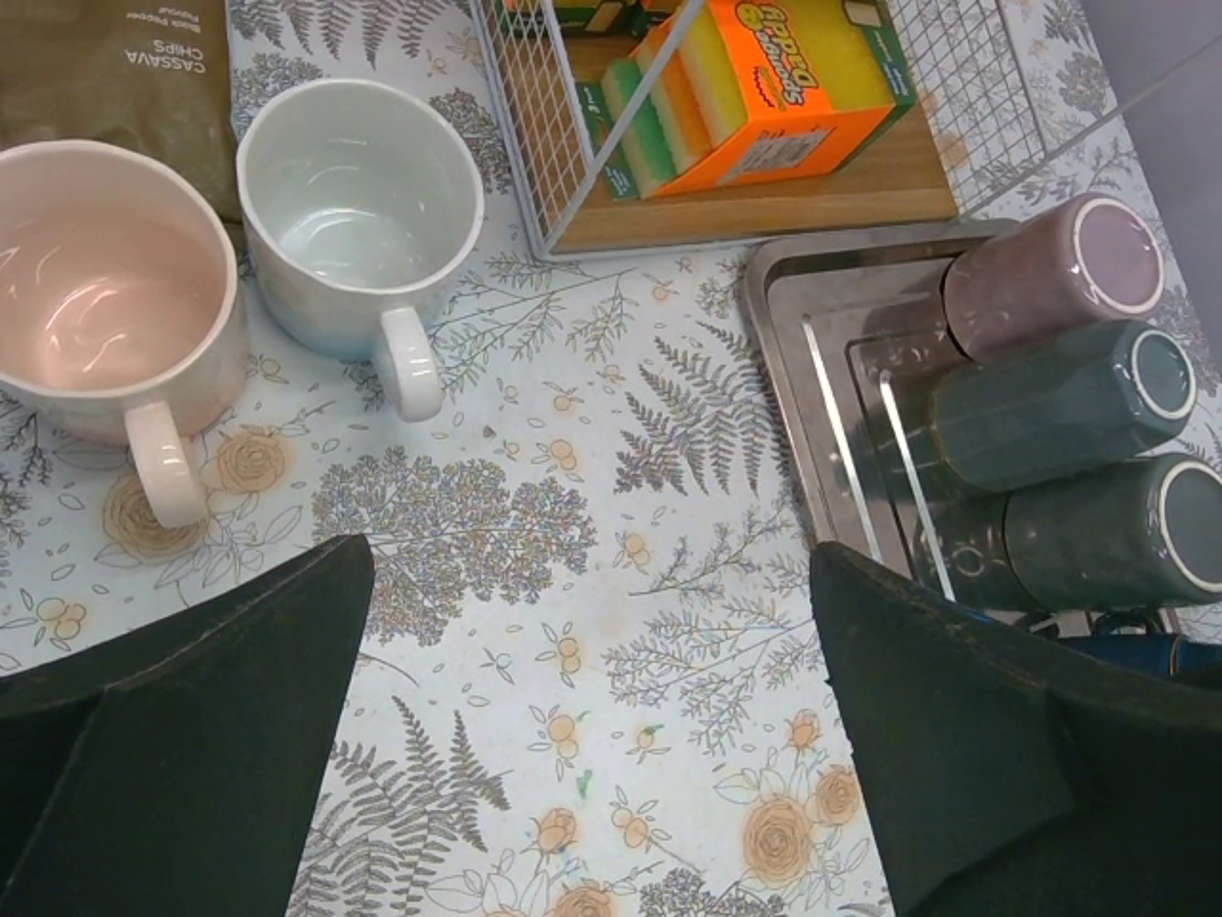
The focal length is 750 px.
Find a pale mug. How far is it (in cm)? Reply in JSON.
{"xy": [358, 182], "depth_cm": 32.8}
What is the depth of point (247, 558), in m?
0.314
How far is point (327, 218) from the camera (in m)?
0.352
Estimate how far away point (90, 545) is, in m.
0.295
